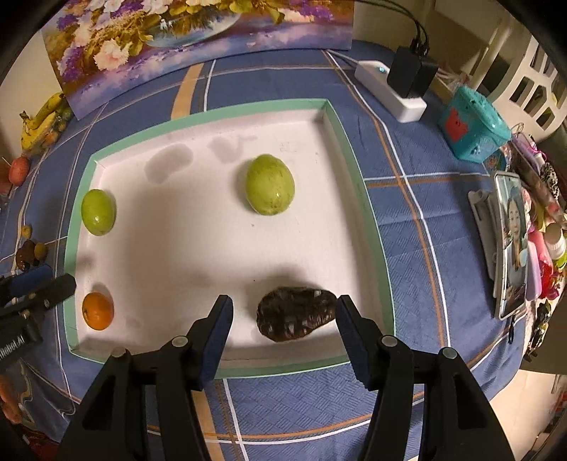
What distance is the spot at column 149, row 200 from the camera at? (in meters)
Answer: 0.187 meters
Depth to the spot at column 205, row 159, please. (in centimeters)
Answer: 19.9 centimeters
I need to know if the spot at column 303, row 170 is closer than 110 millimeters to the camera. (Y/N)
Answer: N
